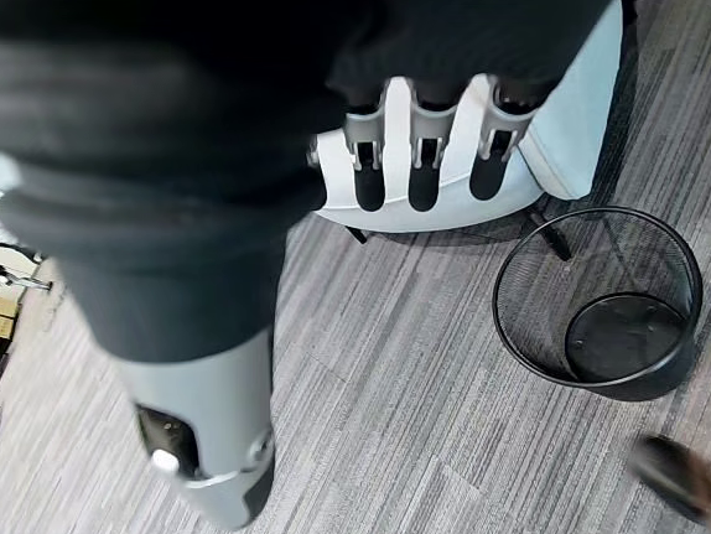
[INFO] range delta the spot at 31,506 minus the spot at 290,441: 89.1 cm
[INFO] the spot at 576,351 vs the spot at 696,379 nearer camera: The spot at 696,379
[INFO] depth of the spot at 291,404: 106.5 cm
[INFO] the spot at 617,337 depth from viewpoint: 62.6 cm
[INFO] estimated 3D distance, the spot at 617,315 to the spot at 31,506: 267.8 cm
[INFO] lens-to-spot at 617,315 distance: 64.0 cm
